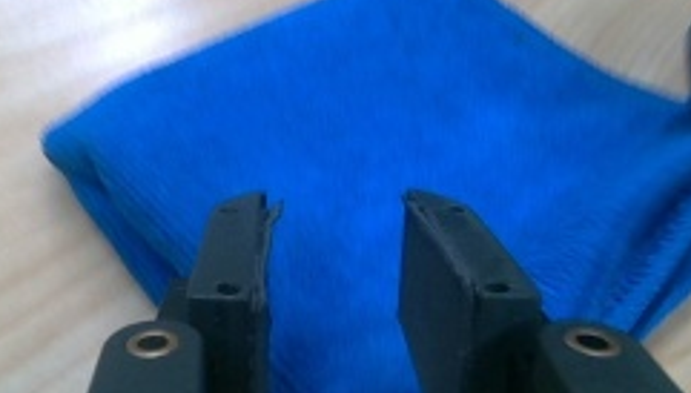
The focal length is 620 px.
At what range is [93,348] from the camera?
0.14 m

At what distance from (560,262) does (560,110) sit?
0.235 ft

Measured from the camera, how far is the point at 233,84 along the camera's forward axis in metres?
0.18

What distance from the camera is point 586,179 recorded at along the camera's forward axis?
19.0cm

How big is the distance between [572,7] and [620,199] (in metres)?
0.14

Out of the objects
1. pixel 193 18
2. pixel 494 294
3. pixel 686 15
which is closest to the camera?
pixel 494 294

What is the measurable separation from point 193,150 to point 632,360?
0.397ft

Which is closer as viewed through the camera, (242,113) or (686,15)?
(242,113)

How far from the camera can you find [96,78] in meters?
0.21

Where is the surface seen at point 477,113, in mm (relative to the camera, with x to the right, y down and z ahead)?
(41, -26, 204)

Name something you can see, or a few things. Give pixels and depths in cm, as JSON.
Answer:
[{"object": "cloth", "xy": [425, 153], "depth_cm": 19.0}]

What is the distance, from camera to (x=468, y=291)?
7.7cm

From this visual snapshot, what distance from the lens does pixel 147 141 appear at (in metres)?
0.16

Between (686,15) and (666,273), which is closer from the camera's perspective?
(666,273)

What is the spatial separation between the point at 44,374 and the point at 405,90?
133 millimetres

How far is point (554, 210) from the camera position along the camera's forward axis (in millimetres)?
180

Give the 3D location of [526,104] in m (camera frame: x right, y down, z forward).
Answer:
(0.058, -0.030, 0.210)

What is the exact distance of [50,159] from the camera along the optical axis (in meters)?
0.16
